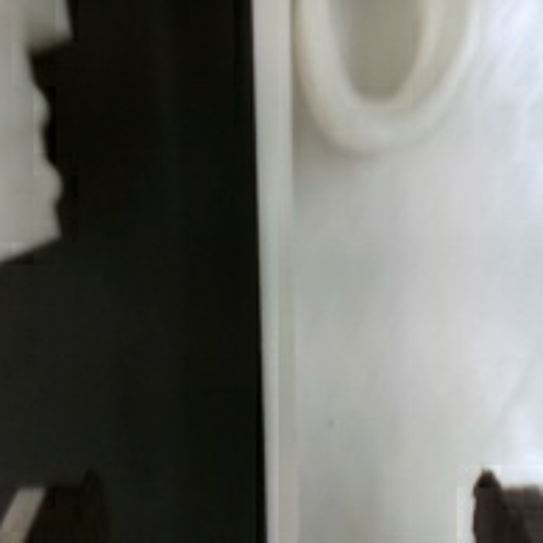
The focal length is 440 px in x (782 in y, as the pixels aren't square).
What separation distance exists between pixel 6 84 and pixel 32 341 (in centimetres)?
4.2

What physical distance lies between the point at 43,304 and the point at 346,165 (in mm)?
80

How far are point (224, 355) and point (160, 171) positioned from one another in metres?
0.031

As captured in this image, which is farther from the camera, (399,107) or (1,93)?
(399,107)

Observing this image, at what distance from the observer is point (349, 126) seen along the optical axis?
10.8cm

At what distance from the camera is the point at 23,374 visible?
114mm

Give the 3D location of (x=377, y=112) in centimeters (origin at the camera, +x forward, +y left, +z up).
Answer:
(10.8, -2.6, 2.2)

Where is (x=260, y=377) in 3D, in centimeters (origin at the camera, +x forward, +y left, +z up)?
(11.5, 0.3, -1.6)

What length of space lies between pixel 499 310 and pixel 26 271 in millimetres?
121

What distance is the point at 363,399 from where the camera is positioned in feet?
0.382

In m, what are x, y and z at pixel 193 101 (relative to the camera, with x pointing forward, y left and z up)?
(0.108, 0.019, 0.024)

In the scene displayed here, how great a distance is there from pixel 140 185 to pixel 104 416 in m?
0.036

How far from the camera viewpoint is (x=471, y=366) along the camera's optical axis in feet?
0.381

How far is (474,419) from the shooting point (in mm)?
118

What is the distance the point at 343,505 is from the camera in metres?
0.119

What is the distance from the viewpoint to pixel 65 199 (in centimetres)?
10.9

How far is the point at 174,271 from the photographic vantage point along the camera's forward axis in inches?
4.42

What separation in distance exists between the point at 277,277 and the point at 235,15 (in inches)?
1.48

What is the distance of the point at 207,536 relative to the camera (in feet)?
0.391

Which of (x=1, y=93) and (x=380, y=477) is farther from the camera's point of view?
(x=380, y=477)
